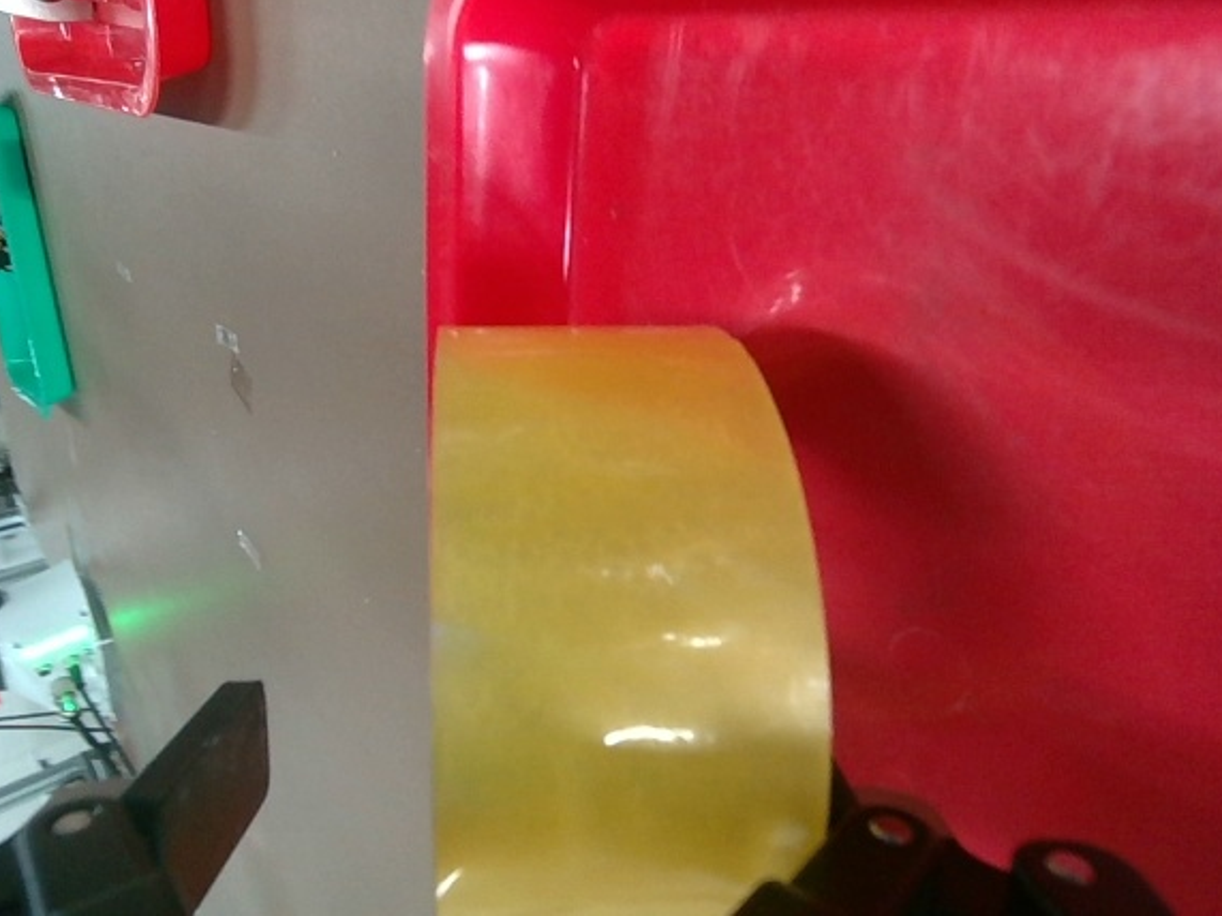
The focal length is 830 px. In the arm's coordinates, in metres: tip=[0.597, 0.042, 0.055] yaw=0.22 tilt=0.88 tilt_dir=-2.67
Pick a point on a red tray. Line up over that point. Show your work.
Red tray: pixel (917, 140)
Going straight down, the gripper lands at: (710, 601)
Error right in the image ≈ 0.040 m
Error up in the image ≈ 0.106 m
Image right, in the arm's axes = (cos(yaw), sin(yaw)) = (cos(0.22), sin(0.22)) = (0.976, 0.218)
Image up, in the arm's axes = (-sin(yaw), cos(yaw)) = (-0.218, 0.976)
Move = error right × image right + error up × image up = 0.040 × (0.976, 0.218) + 0.106 × (-0.218, 0.976) = (0.016, 0.112) m
Goal = tip + move = (0.597, 0.042) + (0.016, 0.112) = (0.613, 0.154) m
Distance to move = √(0.016² + 0.112²) = 0.113 m
Lined up before the move (within 0.02 m)? 0.113 ≥ 0.02, so no
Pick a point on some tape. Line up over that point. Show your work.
Tape: pixel (632, 653)
Going straight down, the gripper lands at: (710, 601)
Error right in the image ≈ 0.046 m (as if seen from straight overhead; perspective puts the point's pixel left of the landing spot)
Error up in the image ≈ 0.043 m (as if seen from straight overhead; perspective puts the point's pixel below the landing spot)
Image right, in the arm's axes = (cos(yaw), sin(yaw)) = (cos(0.22), sin(0.22)) = (0.976, 0.218)
Image up, in the arm's axes = (-sin(yaw), cos(yaw)) = (-0.218, 0.976)
Move = error right × image right + error up × image up = 0.046 × (0.976, 0.218) + 0.043 × (-0.218, 0.976) = (0.036, 0.052) m
Goal = tip + move = (0.597, 0.042) + (0.036, 0.052) = (0.633, 0.094) m
Distance to move = √(0.036² + 0.052²) = 0.063 m
Lined up before the move (within 0.02 m)? 0.063 ≥ 0.02, so no
